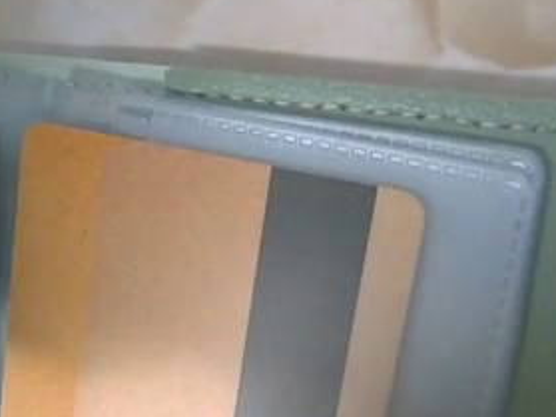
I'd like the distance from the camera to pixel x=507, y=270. 88 millimeters.
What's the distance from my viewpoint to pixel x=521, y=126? Its depth is about 88 millimeters.
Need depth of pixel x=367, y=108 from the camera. Close to 95 millimeters.
